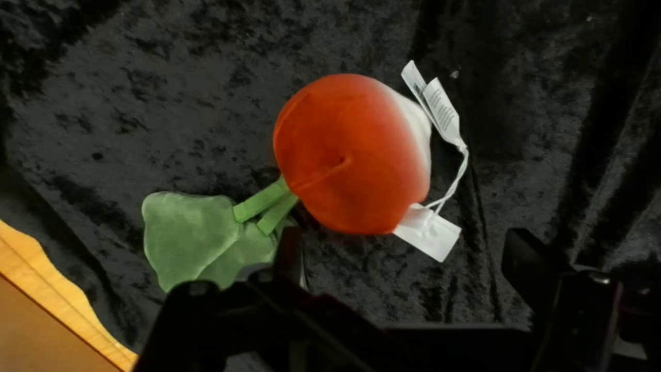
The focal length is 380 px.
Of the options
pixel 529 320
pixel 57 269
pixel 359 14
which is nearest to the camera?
pixel 359 14

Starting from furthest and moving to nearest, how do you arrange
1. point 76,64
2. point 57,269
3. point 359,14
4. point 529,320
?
point 57,269 → point 529,320 → point 76,64 → point 359,14

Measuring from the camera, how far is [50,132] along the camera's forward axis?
24.0 cm

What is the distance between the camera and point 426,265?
0.255m

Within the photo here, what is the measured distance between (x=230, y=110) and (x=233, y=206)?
0.058 m

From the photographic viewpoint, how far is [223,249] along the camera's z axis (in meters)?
0.229

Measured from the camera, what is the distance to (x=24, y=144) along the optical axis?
24.5cm

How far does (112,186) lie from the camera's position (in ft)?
0.828

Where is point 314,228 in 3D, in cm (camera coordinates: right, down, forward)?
(-1.1, 2.7, 25.2)

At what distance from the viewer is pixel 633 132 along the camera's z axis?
21.0cm

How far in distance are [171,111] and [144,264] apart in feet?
0.389

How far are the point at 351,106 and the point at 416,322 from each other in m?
0.179

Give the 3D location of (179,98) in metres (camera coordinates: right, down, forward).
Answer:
(-0.091, -0.054, 0.227)

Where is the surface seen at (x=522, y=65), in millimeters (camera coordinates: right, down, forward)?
(102, -66, 203)

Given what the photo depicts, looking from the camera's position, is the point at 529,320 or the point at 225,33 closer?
the point at 225,33

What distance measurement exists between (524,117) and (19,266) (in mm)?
375

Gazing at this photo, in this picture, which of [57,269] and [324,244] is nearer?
[324,244]

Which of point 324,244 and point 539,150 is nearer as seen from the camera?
point 539,150

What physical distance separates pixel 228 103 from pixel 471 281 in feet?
0.643

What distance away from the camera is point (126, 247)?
271mm

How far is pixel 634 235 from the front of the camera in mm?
232

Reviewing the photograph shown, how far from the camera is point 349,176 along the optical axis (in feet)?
0.545
